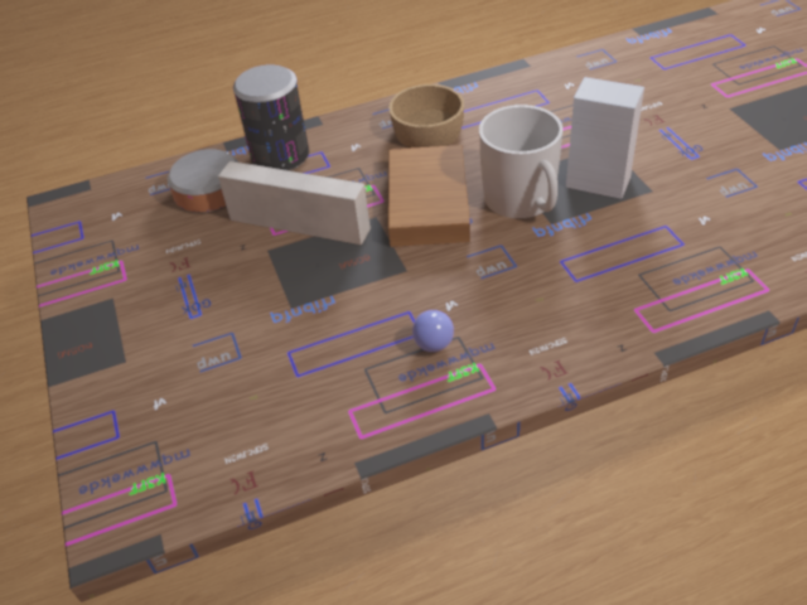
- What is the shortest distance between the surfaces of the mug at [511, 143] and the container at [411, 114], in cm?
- 8.2 centimetres
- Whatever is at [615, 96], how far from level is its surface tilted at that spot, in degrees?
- 0°
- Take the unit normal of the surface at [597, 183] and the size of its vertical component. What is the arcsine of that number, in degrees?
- 0°
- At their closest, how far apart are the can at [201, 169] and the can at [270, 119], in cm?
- 2.2 centimetres
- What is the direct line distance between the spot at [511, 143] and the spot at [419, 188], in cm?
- 12.0 centimetres
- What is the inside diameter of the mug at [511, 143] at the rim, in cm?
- 8.3 centimetres
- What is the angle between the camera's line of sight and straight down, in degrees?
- 44°
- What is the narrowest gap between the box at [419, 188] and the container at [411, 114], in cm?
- 2.7 centimetres
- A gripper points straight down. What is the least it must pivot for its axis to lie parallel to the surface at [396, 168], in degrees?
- 89°
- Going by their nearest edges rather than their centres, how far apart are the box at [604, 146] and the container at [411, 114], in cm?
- 14.9 centimetres
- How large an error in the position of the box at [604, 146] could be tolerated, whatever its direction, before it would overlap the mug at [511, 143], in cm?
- 1.3 centimetres
